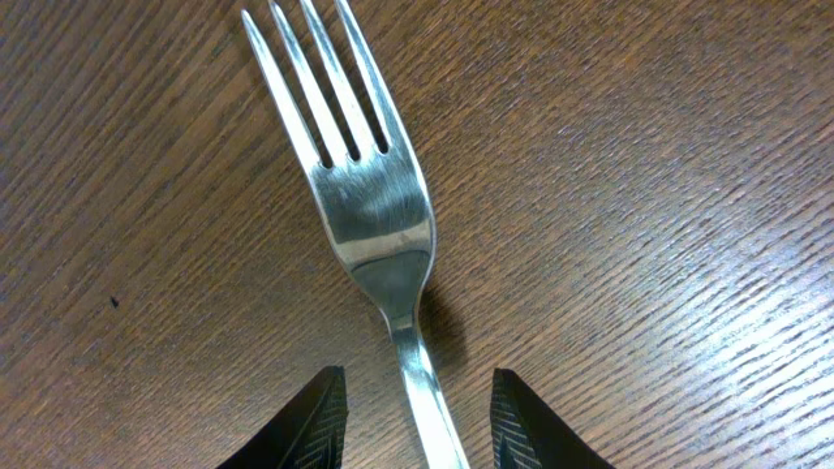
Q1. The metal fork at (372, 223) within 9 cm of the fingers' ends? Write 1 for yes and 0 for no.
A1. 1

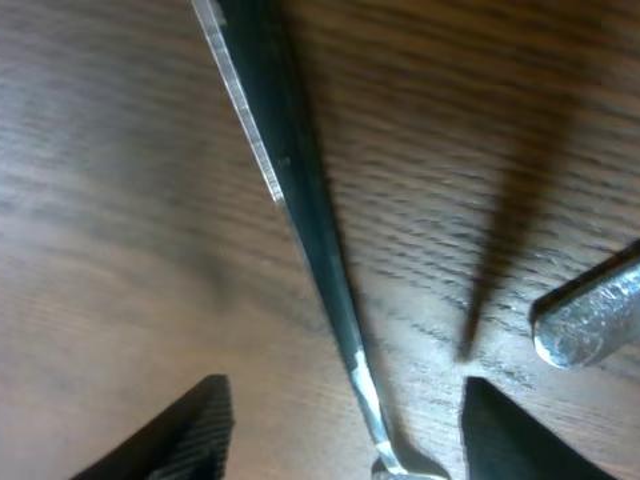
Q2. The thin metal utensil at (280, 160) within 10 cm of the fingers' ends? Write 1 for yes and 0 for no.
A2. 1

